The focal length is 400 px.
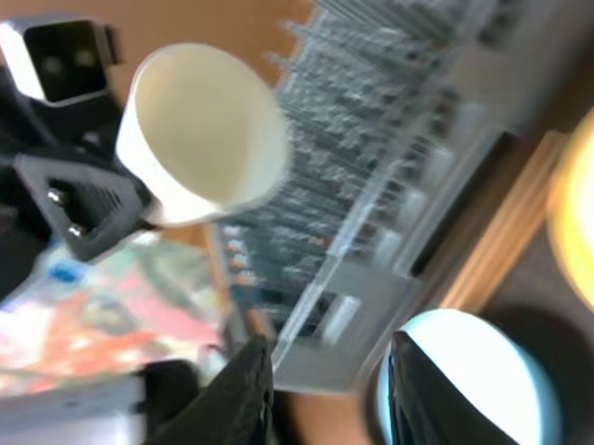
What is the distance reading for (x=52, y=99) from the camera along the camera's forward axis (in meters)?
0.225

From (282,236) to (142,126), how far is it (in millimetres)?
392

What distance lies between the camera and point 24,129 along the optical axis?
255mm

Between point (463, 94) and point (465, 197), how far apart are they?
0.285ft

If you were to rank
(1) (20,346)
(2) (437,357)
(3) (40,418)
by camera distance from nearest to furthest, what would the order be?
(2) (437,357) → (3) (40,418) → (1) (20,346)

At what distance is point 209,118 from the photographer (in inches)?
7.16

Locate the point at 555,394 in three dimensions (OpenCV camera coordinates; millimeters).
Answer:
(164, 110, 244)

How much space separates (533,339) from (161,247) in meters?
0.875

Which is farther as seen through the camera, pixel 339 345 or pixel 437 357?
pixel 339 345

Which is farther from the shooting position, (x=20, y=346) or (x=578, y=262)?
(x=20, y=346)

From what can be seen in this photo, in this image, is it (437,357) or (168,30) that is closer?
(437,357)

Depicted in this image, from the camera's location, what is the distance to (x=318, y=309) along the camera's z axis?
34.8cm

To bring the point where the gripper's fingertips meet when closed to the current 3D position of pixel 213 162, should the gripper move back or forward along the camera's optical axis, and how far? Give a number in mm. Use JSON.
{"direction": "forward", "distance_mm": 84}

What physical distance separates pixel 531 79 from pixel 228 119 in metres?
0.238

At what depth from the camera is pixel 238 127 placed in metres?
0.188

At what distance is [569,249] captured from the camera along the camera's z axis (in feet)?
0.799

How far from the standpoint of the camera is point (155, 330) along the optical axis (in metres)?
1.012

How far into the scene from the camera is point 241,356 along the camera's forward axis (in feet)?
0.266

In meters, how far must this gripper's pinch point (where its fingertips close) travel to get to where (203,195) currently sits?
0.102

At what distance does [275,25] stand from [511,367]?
2.259 ft

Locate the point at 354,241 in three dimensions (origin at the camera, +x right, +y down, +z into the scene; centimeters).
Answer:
(4.7, 1.5, 32.3)

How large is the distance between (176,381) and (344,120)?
0.381 metres

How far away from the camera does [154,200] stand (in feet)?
0.602

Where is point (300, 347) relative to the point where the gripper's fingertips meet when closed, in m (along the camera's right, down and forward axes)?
(-0.002, 0.079, 0.270)

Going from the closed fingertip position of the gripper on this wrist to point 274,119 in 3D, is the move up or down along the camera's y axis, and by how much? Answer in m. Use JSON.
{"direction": "up", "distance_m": 0.085}

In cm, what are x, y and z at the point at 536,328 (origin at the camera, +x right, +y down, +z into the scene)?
(16.5, 7.3, 26.5)

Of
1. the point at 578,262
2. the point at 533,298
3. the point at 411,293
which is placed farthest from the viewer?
the point at 411,293
